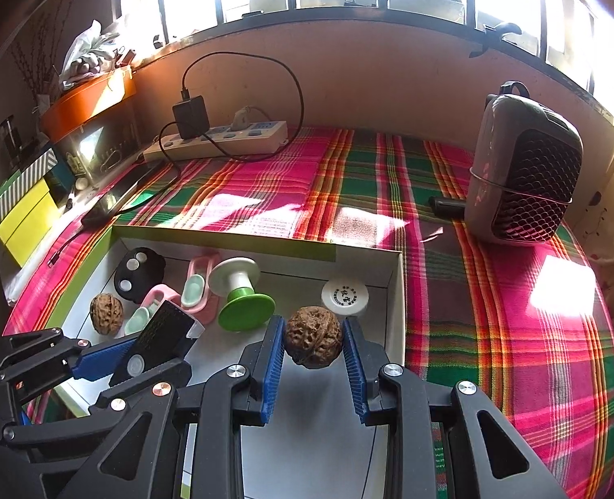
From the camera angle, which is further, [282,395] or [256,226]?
[256,226]

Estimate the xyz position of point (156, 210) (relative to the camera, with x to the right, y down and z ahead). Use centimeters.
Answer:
(-17.2, -4.6, 24.6)

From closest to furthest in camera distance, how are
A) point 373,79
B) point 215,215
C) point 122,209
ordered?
point 215,215
point 122,209
point 373,79

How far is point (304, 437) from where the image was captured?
0.325ft

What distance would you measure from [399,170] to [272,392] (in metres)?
0.277

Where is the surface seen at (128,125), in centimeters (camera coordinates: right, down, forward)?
(-40.9, -29.0, 40.9)

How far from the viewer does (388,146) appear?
32.6 cm

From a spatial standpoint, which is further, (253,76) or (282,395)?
(253,76)

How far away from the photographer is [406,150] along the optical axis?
0.318m

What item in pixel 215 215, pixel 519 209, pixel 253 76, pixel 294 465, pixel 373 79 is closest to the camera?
pixel 294 465

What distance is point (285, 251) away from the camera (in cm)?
15.3

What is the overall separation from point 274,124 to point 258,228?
0.714 ft

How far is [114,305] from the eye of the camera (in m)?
0.138

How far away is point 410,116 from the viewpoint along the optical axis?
0.339 metres

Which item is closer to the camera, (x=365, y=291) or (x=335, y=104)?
(x=365, y=291)

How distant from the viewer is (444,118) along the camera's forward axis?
0.318 meters

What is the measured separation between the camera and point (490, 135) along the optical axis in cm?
13.1

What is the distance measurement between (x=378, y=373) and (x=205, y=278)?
0.389ft

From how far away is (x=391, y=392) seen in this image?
6.9cm

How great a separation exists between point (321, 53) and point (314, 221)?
30.1 centimetres

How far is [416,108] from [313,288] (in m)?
0.347

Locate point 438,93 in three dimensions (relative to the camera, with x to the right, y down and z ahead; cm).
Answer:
(20.3, -24.7, 29.2)

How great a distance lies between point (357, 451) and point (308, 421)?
0.031 meters
